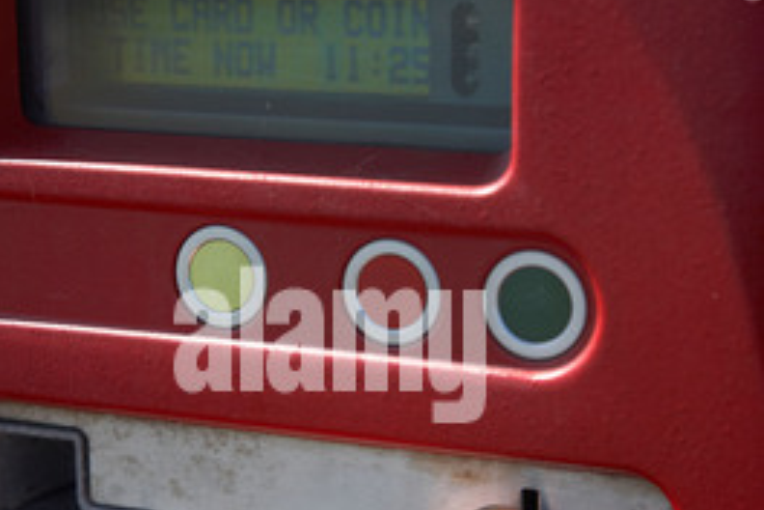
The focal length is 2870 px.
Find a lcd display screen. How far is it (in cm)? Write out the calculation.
Location: (273, 56)
Opposite edges: (24, 44), (510, 68)
Size in the image = √((510 − 24)² + (68 − 44)²) = 487 px
Physical size ≈ 12.3 cm
Depth = focal length × physical size ÷ size in the image = 2870 × 12.3 ÷ 487 = 72.5 cm
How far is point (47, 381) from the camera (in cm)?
75.6
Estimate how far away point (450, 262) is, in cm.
70.3
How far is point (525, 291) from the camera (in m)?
0.697
